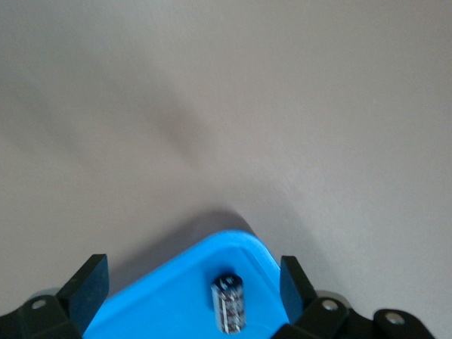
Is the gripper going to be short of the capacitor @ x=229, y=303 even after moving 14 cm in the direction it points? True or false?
False

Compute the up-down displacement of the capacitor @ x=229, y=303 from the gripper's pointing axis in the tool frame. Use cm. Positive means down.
+7.6

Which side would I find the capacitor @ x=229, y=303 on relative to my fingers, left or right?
right

